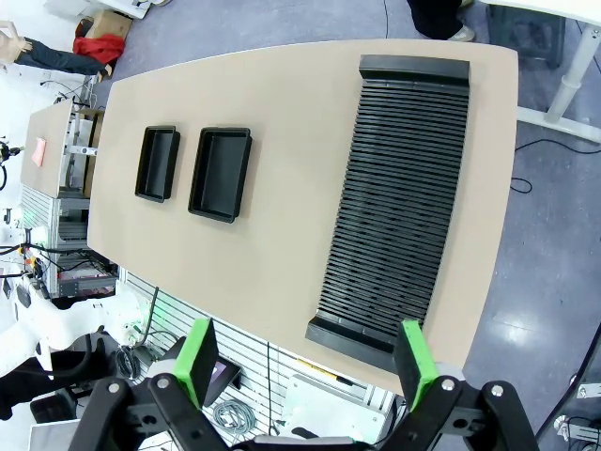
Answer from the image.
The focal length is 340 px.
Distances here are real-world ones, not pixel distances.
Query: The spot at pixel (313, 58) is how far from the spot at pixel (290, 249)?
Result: 37.0 centimetres
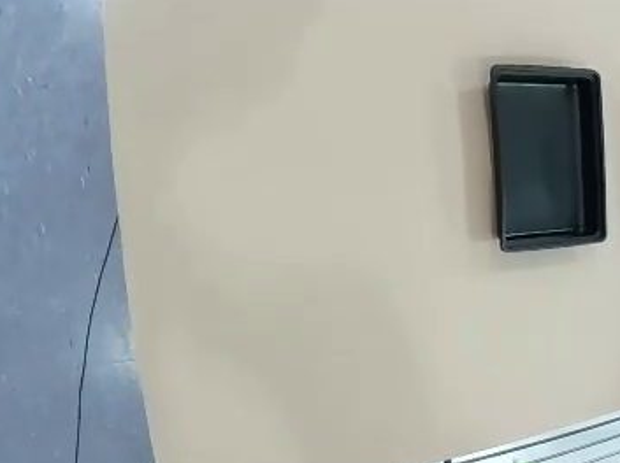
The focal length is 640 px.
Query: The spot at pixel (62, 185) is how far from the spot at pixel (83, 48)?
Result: 31.5 centimetres
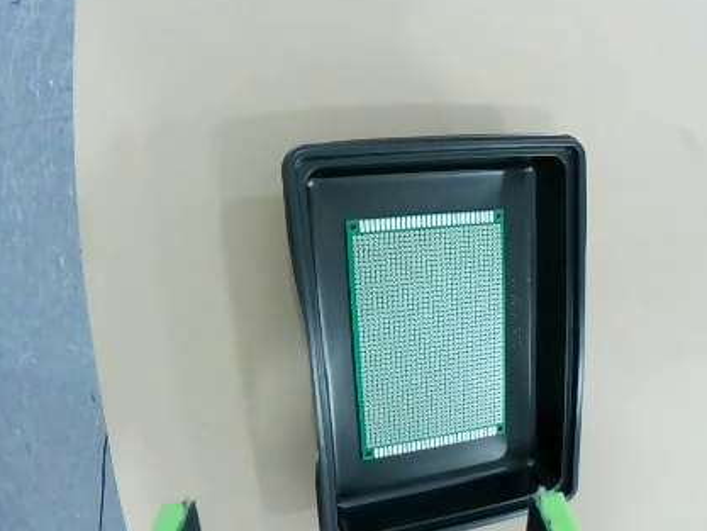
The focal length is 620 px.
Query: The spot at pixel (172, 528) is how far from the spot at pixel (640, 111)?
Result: 31.3 centimetres
